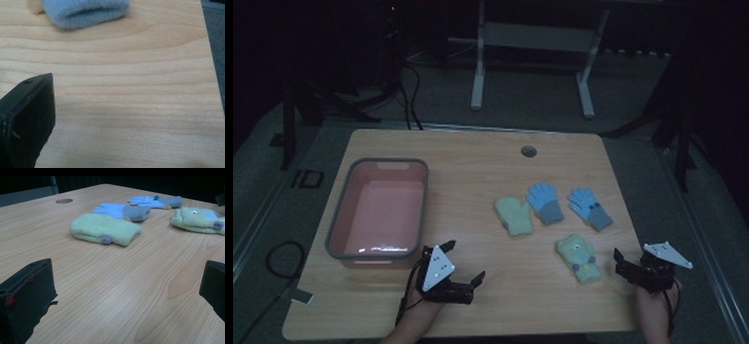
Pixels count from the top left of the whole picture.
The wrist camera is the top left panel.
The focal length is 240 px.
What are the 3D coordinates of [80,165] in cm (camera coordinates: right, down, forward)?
(-1.5, 3.8, 11.4)

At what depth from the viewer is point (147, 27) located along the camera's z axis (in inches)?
6.73

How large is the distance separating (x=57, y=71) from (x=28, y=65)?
18 mm

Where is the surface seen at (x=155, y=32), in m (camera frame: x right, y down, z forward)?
(0.031, -0.036, 0.168)

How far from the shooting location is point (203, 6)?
3.826 ft

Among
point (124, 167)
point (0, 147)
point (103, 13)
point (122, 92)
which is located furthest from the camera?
point (103, 13)

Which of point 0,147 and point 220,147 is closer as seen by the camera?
point 0,147

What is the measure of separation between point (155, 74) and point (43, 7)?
89 mm

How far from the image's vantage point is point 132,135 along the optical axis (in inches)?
4.86

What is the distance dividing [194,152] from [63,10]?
0.366ft

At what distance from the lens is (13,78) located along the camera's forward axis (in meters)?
0.142

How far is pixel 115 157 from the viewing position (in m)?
0.117

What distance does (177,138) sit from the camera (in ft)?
0.403

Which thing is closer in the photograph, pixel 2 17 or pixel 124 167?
pixel 124 167

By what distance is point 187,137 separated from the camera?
123 mm

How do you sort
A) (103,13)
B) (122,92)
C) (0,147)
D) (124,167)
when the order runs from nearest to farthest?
(0,147), (124,167), (122,92), (103,13)

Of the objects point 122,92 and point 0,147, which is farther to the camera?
point 122,92

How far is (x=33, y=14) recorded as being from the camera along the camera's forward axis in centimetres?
17.5

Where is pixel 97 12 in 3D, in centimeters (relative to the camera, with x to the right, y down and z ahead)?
(-1.0, -4.8, 16.2)

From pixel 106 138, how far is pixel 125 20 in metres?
0.092

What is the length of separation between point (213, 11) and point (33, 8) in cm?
115.7

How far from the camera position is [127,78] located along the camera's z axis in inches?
5.66

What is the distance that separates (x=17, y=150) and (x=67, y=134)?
5.4 cm
